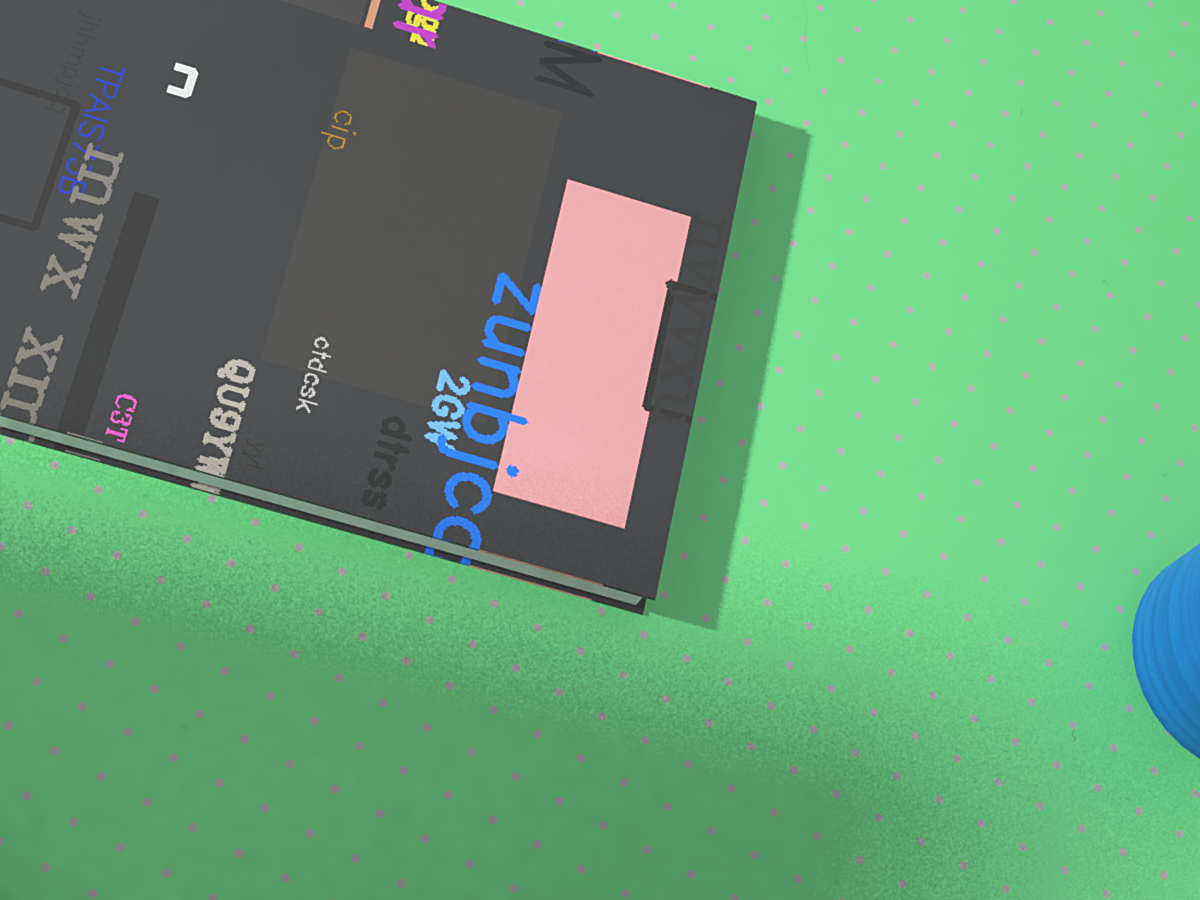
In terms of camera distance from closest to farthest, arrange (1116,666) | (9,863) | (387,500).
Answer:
(9,863) < (387,500) < (1116,666)

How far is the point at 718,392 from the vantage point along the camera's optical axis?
55.8cm

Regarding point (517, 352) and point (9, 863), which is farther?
point (517, 352)

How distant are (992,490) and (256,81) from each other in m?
0.191

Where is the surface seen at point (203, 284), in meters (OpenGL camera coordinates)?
(-0.085, 0.035, -0.524)

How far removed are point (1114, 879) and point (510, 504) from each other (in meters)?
0.156

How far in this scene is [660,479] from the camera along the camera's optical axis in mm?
533

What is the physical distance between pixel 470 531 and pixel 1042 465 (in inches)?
5.57

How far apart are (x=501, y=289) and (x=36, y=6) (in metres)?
0.120

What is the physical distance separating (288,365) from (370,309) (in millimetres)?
23

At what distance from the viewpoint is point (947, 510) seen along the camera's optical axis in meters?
0.561

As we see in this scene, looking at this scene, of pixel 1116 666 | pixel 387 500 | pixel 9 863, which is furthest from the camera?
pixel 1116 666

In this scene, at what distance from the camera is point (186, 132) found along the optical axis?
0.537 meters

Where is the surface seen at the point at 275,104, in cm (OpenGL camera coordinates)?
(-7.2, 7.7, -54.5)

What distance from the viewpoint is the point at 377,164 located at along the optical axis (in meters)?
0.545

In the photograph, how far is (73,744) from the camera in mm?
493

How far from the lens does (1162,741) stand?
552 millimetres

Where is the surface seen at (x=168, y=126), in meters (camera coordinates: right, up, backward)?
(-0.094, 0.071, -0.536)

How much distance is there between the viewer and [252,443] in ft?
1.686

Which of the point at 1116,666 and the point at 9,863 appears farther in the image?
the point at 1116,666

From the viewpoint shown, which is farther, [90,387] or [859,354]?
[859,354]

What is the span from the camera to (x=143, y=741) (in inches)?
19.54

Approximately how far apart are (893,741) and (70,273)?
0.204 meters
